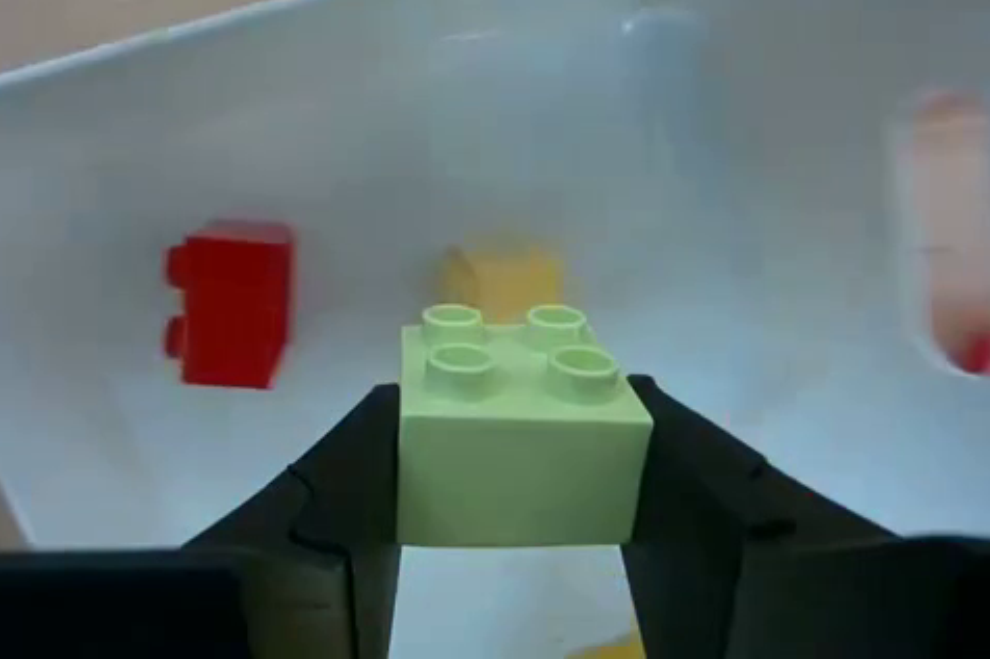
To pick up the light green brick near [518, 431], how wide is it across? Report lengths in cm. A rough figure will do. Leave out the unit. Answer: 3
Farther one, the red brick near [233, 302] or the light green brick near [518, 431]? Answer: red brick
